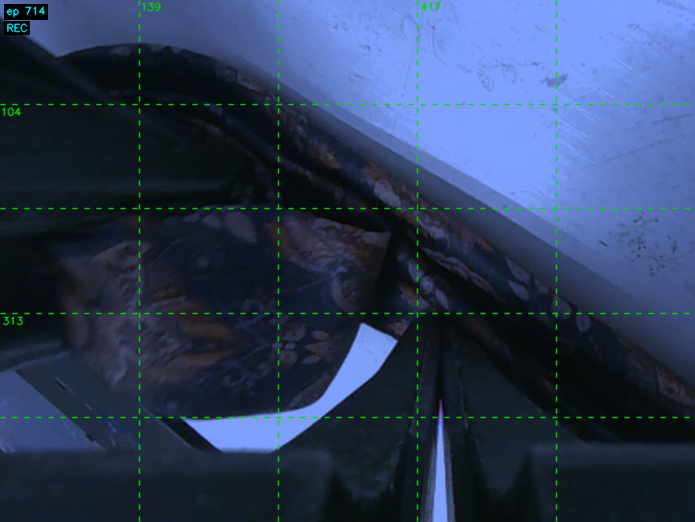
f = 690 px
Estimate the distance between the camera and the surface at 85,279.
12.7 centimeters

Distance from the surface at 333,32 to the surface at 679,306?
7.5 centimeters

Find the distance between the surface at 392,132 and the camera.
12.7 centimeters

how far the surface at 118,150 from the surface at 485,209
6.9 centimeters

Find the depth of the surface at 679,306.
10.7 centimeters

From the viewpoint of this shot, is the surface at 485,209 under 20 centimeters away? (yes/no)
yes

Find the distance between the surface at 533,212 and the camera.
11.6 centimeters

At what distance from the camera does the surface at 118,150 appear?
13.6 centimeters

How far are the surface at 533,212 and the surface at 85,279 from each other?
7.8 centimeters

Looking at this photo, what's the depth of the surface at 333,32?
12.2 centimeters

